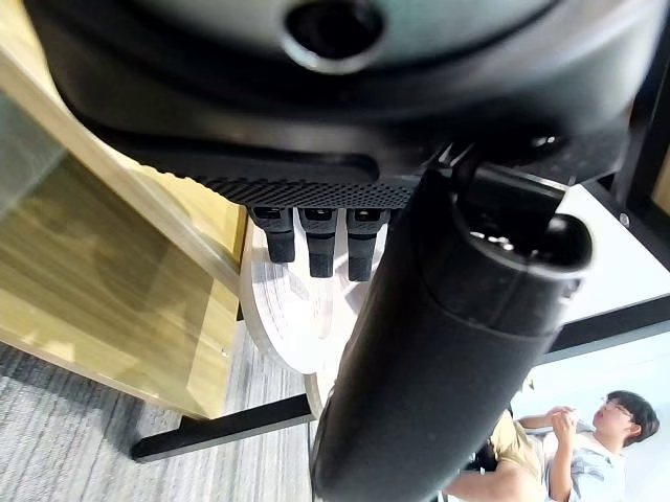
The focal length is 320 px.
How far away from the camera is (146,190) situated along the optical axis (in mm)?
143

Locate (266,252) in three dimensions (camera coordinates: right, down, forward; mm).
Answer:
(-44, -5, 168)

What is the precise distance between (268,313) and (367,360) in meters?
0.121

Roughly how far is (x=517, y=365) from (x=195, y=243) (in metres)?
0.158

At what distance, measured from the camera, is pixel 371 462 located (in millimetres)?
66

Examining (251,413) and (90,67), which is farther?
(251,413)

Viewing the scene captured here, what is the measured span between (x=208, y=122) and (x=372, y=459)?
0.069 metres

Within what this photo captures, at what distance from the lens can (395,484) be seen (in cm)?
6.7

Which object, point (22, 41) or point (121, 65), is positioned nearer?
point (121, 65)

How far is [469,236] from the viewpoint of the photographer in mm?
45

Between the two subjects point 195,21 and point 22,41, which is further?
point 22,41

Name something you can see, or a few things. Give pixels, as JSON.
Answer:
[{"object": "person", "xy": [586, 440]}]

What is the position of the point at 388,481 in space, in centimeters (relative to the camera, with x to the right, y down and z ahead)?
(0.8, 4.6, 6.7)

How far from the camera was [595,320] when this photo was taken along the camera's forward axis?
24.2cm

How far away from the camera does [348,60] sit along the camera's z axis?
0.041 m

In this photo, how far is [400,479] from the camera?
2.62 inches

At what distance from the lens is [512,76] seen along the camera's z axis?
0.041 meters

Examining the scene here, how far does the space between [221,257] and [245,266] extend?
22 millimetres
